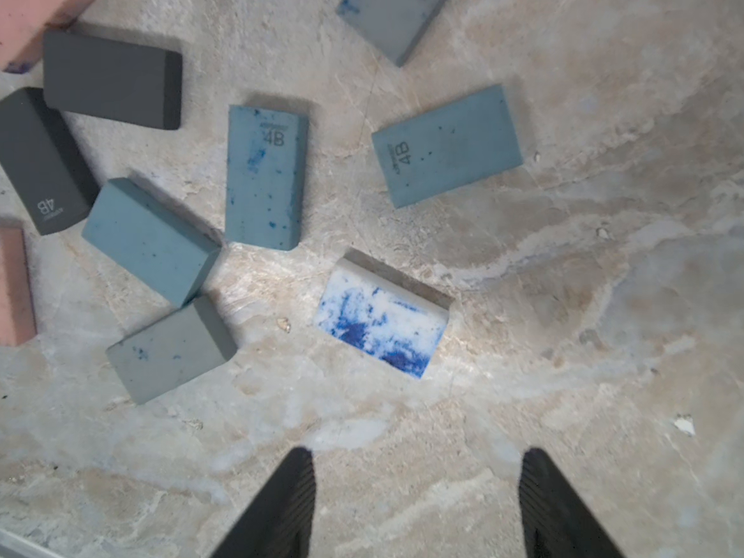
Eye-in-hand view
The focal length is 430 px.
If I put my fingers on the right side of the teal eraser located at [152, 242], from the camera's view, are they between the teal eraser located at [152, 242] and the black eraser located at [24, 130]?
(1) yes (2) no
2
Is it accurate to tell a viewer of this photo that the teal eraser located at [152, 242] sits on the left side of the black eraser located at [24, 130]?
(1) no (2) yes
1
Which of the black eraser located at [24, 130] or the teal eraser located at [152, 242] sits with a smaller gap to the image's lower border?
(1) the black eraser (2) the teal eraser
2
